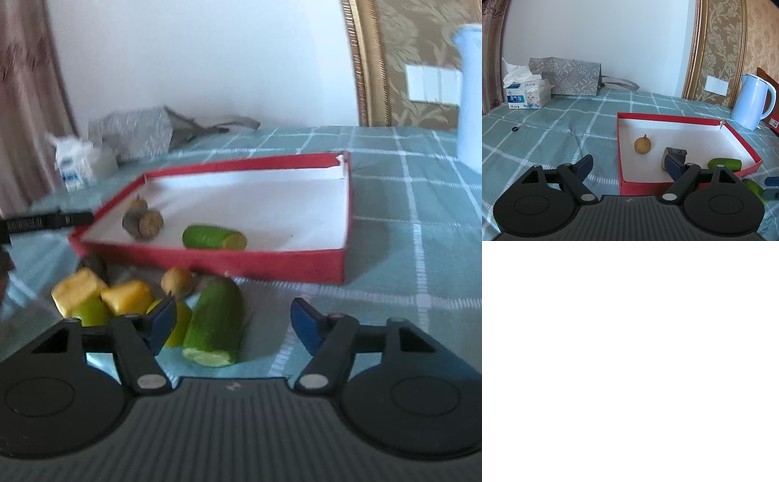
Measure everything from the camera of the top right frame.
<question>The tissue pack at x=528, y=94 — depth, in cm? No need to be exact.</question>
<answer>31 centimetres</answer>
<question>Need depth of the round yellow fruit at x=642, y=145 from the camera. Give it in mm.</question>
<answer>234 millimetres</answer>
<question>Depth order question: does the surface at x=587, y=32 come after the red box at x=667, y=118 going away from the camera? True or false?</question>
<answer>True</answer>
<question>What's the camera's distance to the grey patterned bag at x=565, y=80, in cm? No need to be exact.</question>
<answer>44 centimetres</answer>
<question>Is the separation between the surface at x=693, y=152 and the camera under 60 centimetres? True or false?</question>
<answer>True</answer>
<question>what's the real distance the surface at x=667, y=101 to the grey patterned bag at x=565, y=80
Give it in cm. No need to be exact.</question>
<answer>40 centimetres</answer>
